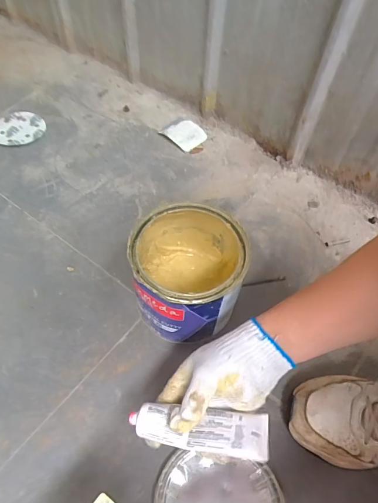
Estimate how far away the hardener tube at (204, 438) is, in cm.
36.3
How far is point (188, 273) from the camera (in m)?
0.44
